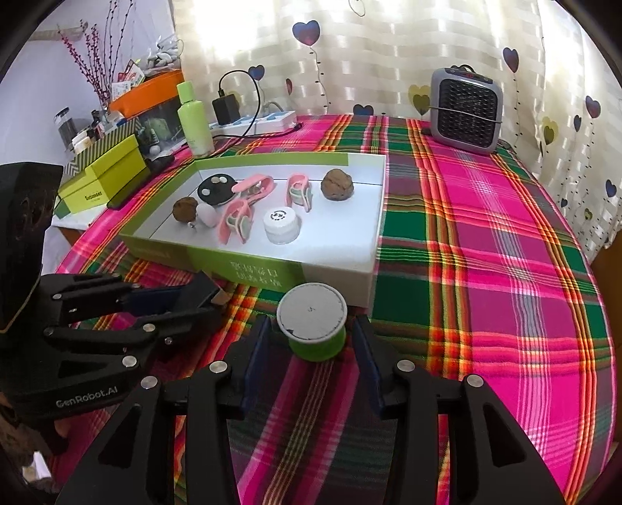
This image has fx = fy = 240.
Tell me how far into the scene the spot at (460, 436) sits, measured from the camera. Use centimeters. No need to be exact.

5 cm

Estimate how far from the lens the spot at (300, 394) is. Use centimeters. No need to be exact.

11 cm

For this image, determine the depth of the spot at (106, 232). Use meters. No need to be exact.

0.27 m

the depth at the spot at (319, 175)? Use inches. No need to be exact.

10 in

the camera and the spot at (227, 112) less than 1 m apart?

yes

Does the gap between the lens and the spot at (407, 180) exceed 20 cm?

yes

